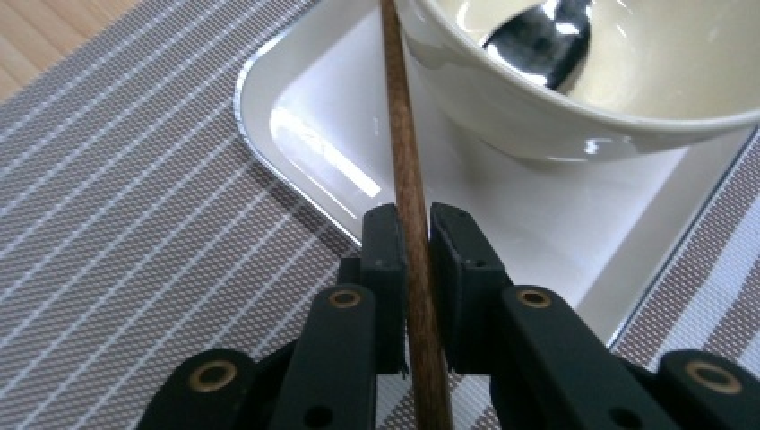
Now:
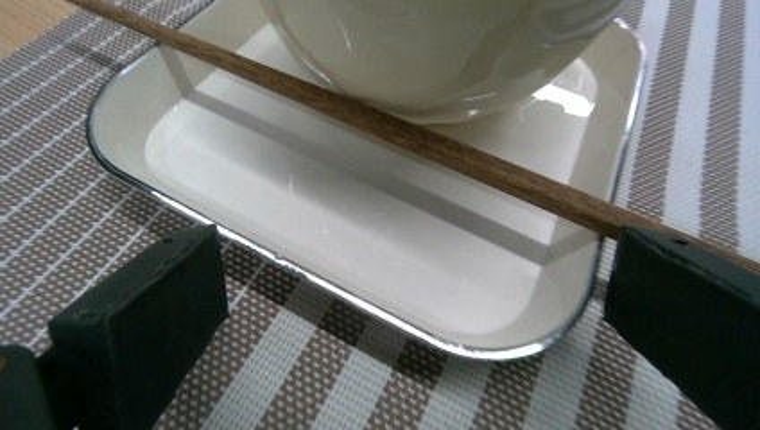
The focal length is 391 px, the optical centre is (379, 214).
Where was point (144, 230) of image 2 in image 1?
[266, 193]
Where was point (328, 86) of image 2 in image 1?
[436, 105]
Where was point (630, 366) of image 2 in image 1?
hidden
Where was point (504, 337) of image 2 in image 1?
hidden
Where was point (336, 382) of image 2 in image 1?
hidden
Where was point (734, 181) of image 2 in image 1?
out of view
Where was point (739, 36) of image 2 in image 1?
out of view
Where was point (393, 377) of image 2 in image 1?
hidden
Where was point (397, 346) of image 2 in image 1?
hidden
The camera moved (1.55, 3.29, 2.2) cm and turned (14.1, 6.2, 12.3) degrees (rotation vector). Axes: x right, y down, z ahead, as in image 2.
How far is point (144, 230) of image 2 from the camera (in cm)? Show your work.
Same point in image 1: (266, 193)
Lens distortion: small
Corrected for the turn = (266, 193) rotated by (-14.1, -6.2, -12.3) degrees = (224, 322)
Parallax in y = 322 - 230 = 92 px
Pixels from centre = 322 - 214 = 108 px
Depth = (focal length * move down - pixels from centre * move ahead) / parallax = (391 * 3.29 - 108 * 2.2) / 92 = (1286.39 - 237.6) / 92 = 1048.79 / 92 = 11.4 cm
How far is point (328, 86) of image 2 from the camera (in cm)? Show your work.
Same point in image 1: (436, 105)
Lens distortion: small
Corrected for the turn = (436, 105) rotated by (-14.1, -6.2, -12.3) degrees = (379, 199)
Parallax in y = 199 - 86 = 113 px
Pixels from centre = 199 - 214 = -15 px
Depth = (focal length * move down - pixels from centre * move ahead) / parallax = (391 * 3.29 - (-15) * 2.2) / 113 = (1286.39 - (-33)) / 113 = 1319.39 / 113 = 11.7 cm
